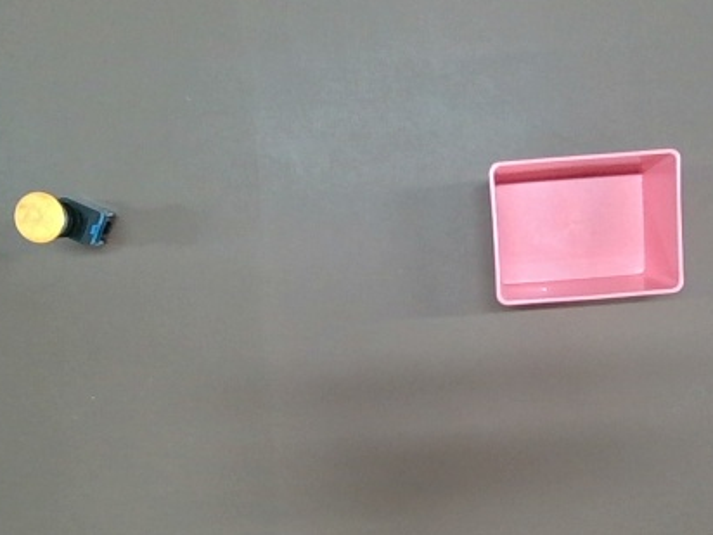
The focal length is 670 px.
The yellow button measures 3.9 centimetres across.
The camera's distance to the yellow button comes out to 50.9 centimetres.
